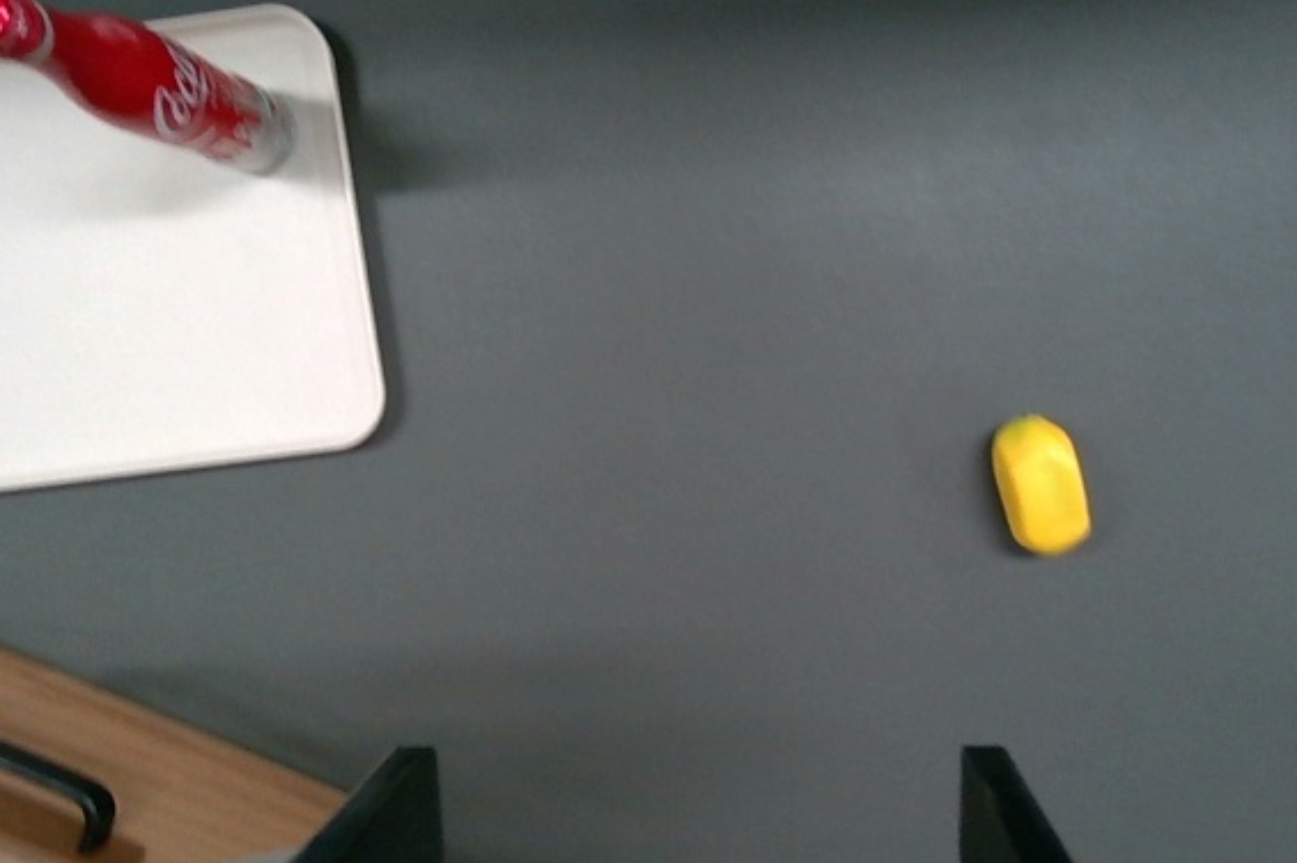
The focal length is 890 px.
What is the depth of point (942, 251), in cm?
53.0
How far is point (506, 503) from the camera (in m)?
0.553
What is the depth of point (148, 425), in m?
0.556
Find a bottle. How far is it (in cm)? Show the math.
Location: (129, 74)
Edge pixels: (116, 125), (162, 35)
Span in the image = √((162 − 116)² + (125 − 35)²) = 101 px
True span ≈ 5.0 cm
Distance from the camera = focal length × true span / span in the image = 890 × 5.0 / 101 = 44.1 cm
